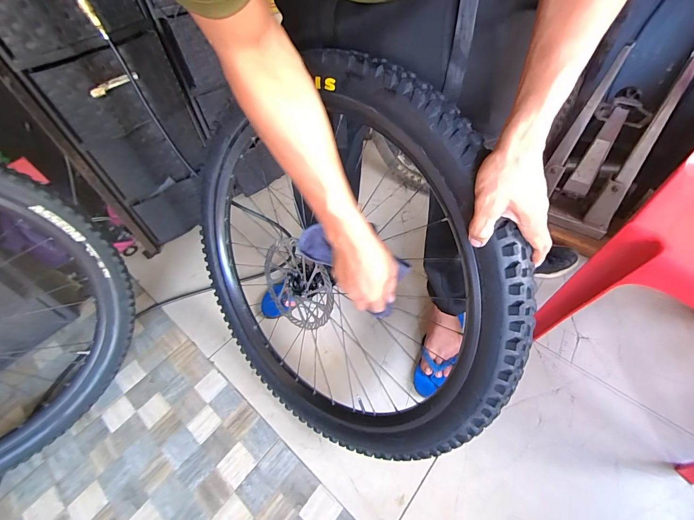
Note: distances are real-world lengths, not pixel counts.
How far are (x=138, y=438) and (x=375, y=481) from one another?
57.3 centimetres

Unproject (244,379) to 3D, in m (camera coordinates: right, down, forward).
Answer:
(-0.268, 0.313, 0.843)

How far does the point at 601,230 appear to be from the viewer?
953 mm

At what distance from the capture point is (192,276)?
1.072m

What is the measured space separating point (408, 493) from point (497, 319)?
49.5cm

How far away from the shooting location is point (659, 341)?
83.6cm

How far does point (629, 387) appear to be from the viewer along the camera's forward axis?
75.9cm

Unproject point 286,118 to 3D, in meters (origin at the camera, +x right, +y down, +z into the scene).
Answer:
(-0.068, -0.160, 0.362)

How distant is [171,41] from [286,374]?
937 mm

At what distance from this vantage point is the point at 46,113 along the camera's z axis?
768 mm

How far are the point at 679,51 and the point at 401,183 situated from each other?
85.3 cm

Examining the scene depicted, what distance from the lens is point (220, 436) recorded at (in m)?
0.758

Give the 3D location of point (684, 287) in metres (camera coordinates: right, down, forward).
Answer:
(0.500, 0.041, 0.476)

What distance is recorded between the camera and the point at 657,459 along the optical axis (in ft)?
2.187

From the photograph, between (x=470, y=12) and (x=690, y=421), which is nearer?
(x=470, y=12)

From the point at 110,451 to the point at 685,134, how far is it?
5.288ft

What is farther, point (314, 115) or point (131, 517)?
point (131, 517)

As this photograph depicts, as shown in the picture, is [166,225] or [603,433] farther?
[166,225]

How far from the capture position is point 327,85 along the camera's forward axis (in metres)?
0.449

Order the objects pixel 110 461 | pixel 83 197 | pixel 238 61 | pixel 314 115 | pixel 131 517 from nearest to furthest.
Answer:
pixel 238 61 < pixel 314 115 < pixel 131 517 < pixel 110 461 < pixel 83 197

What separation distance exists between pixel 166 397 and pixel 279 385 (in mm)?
304

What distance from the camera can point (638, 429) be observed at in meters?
0.699

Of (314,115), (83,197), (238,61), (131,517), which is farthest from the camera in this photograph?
(83,197)
